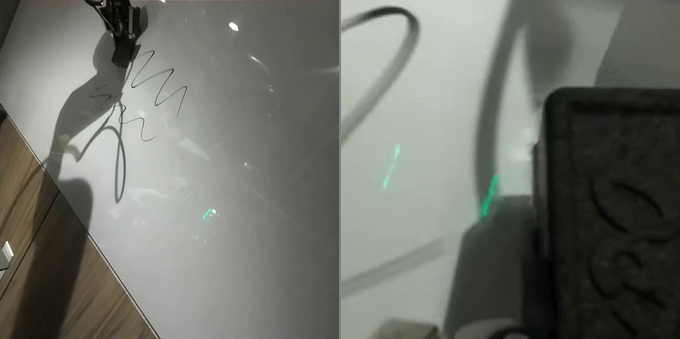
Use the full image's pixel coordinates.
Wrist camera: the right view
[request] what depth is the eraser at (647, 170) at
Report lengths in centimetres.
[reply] 17.0 centimetres
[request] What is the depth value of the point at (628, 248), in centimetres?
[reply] 15.7 centimetres
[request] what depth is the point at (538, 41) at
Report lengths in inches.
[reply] 9.6 inches
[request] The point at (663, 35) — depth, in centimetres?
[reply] 24.8 centimetres
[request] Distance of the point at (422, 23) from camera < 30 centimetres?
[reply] yes
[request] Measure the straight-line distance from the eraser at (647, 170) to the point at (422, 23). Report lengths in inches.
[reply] 4.3 inches
